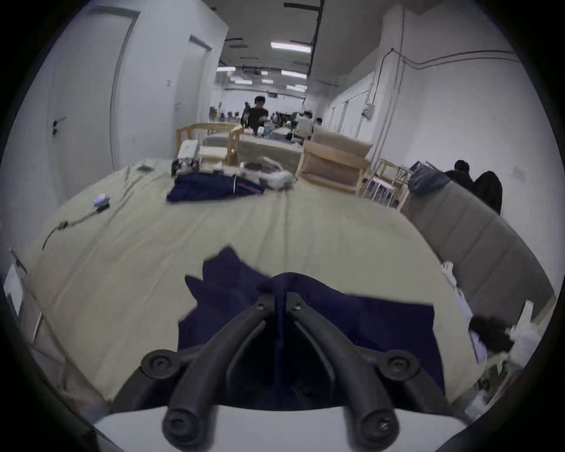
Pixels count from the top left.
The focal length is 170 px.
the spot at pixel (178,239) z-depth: 1.3ft
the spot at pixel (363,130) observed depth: 11.2ft
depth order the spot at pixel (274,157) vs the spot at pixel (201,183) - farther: the spot at pixel (274,157)
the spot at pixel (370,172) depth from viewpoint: 11.0ft
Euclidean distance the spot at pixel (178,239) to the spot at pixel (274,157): 5.8ft
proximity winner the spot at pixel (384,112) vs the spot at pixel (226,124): the spot at pixel (226,124)
